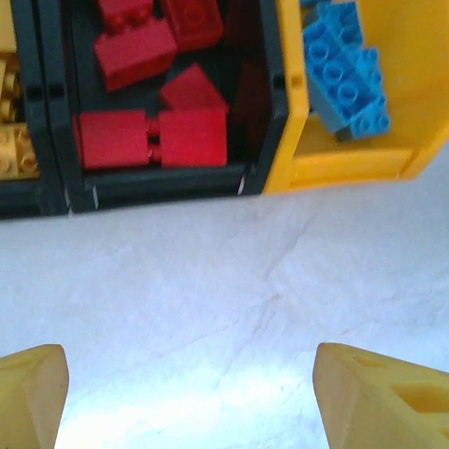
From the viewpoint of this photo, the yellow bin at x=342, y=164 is twenty-four centimetres away.
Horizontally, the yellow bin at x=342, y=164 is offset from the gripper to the right.
